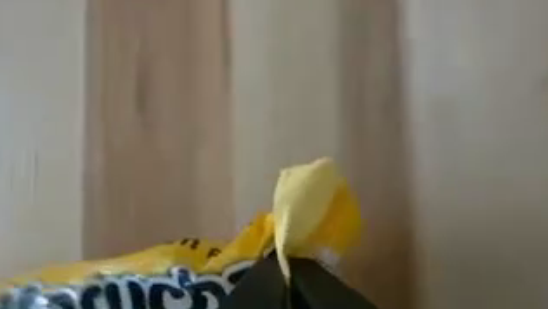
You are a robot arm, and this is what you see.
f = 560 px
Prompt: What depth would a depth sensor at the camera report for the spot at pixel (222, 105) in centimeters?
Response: The spot at pixel (222, 105) sits 14.4cm from the camera.

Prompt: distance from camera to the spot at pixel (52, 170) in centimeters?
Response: The camera's distance to the spot at pixel (52, 170) comes out to 15.3cm.

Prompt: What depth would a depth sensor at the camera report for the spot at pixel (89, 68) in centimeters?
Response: The scene depth at the spot at pixel (89, 68) is 15.6cm.

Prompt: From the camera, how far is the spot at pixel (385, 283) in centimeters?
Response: Looking through the camera, the spot at pixel (385, 283) is about 12.6cm away.

